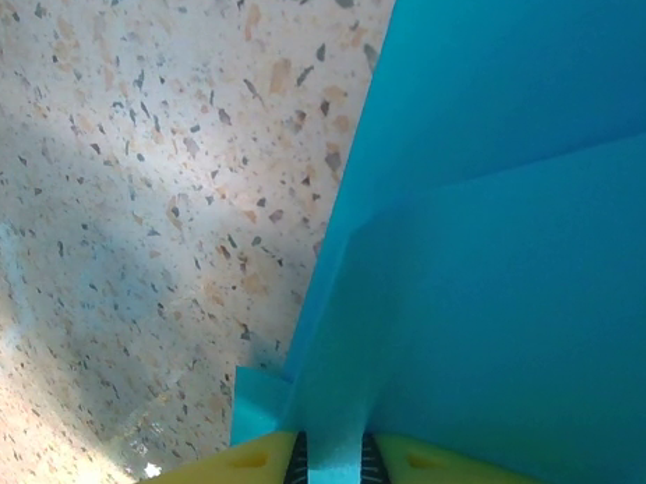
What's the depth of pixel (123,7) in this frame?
I'd say 9.1 centimeters.
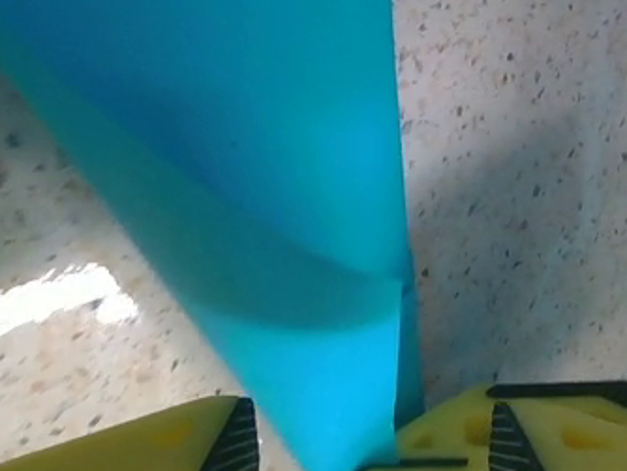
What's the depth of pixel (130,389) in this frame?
I'd say 13.4 centimeters.
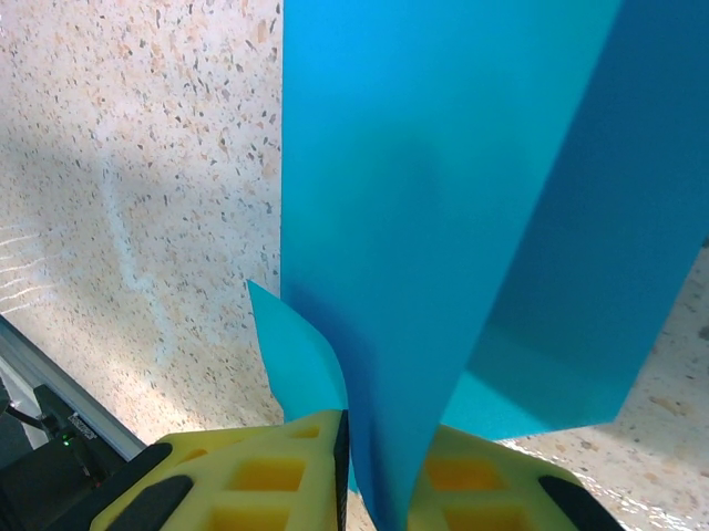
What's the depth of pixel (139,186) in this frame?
I'd say 17.7 centimeters.
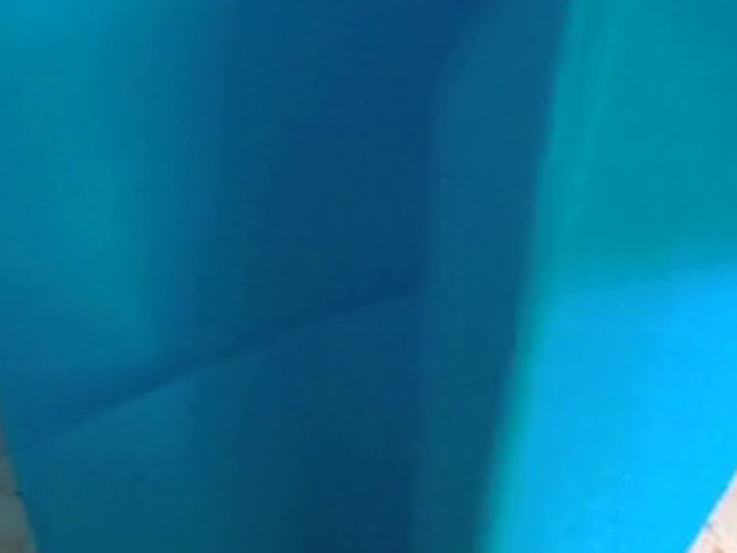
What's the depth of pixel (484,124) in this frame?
I'd say 9.5 centimeters.
